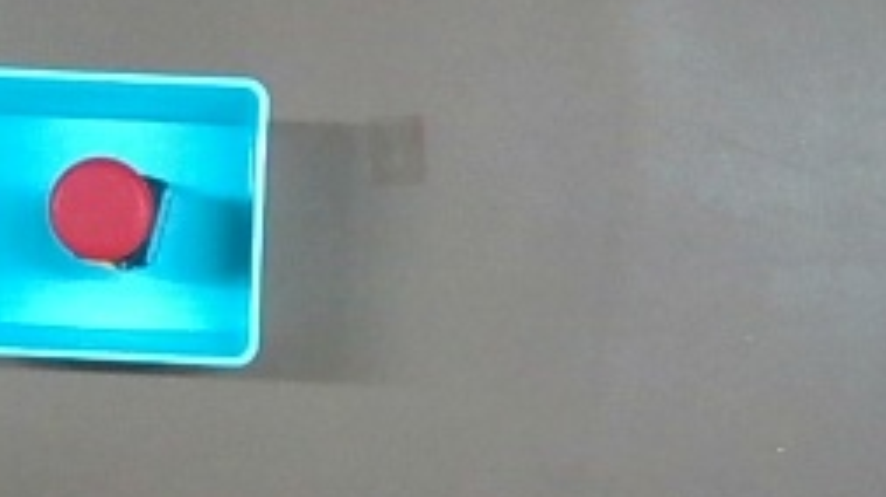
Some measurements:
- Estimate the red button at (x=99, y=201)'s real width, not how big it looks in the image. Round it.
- Roughly 4 centimetres
